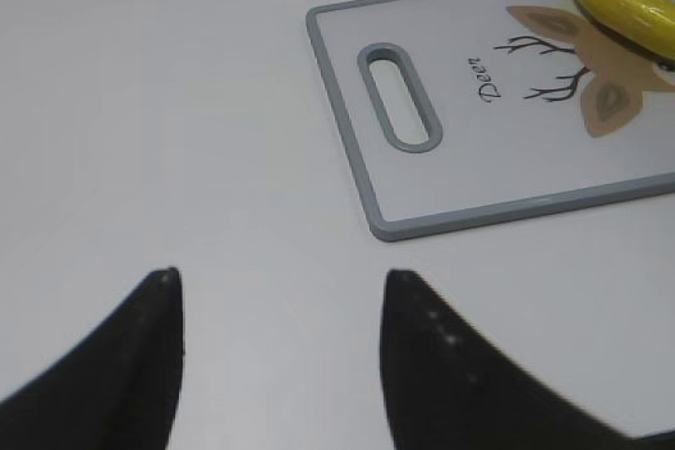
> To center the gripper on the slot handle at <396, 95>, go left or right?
right
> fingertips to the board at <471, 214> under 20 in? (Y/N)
Y
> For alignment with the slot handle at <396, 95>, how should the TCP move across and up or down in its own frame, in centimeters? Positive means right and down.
(9, 5)
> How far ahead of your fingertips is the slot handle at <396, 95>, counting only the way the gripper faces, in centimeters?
35
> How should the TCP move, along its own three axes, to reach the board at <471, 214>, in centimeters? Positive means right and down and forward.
(12, 10, 25)
